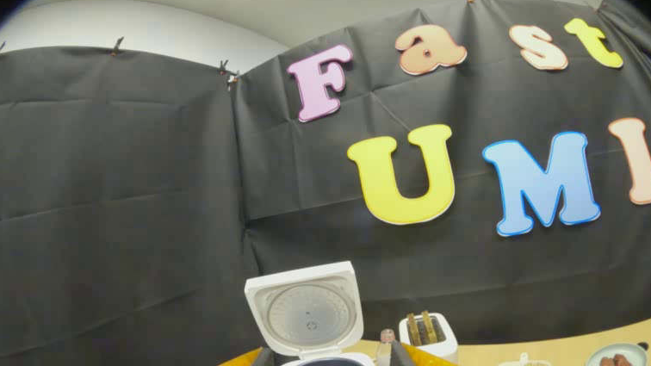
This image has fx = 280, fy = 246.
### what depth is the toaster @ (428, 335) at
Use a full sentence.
The camera sees the toaster @ (428, 335) at a depth of 53.7 cm.

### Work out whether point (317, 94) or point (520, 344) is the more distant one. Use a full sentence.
Out of point (317, 94) and point (520, 344), the one further from the camera is point (317, 94).

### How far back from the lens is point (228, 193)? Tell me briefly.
The camera sees point (228, 193) at a depth of 117.6 cm.

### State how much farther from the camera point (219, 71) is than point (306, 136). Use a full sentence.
Taking point (306, 136) as the reference, point (219, 71) is farther away by 26.8 cm.

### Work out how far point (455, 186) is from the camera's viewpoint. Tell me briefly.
Along the camera's viewing axis, point (455, 186) is 80.6 cm out.

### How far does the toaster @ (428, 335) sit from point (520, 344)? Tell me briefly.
distance from point (520, 344) to the toaster @ (428, 335) is roughly 36.4 cm

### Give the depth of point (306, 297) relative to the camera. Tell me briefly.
The scene depth at point (306, 297) is 57.3 cm.

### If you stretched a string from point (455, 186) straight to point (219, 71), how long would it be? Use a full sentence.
The direct distance between point (455, 186) and point (219, 71) works out to 138.1 cm.

